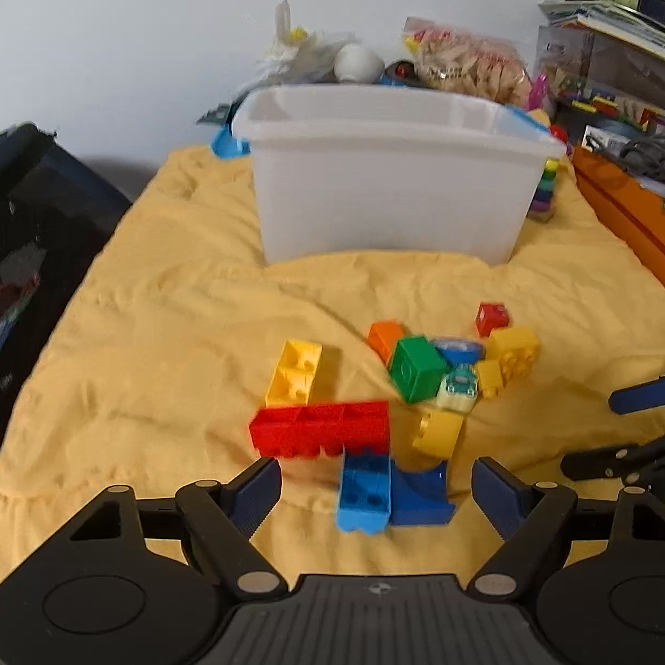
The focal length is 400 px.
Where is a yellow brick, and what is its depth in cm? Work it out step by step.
Position in the image: (296, 370)
Endpoints: (273, 370), (313, 382)
Size in the image = √((313 − 273)² + (382 − 370)²) = 42 px
Physical size ≈ 2.4 cm
Depth = focal length × physical size / size in the image = 400 × 2.4 / 42 = 22.9 cm
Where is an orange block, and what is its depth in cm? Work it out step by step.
Position in the image: (386, 335)
Endpoints: (375, 352), (394, 321)
Size in the image = √((394 − 375)² + (352 − 321)²) = 36 px
Physical size ≈ 2.6 cm
Depth = focal length × physical size / size in the image = 400 × 2.6 / 36 = 28.9 cm
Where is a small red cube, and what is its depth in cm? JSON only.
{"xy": [493, 319], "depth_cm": 28.6}
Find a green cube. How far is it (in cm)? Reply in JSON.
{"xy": [417, 368], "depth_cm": 23.1}
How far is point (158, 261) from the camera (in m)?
0.317
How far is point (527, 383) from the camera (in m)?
0.265
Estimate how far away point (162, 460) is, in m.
0.197
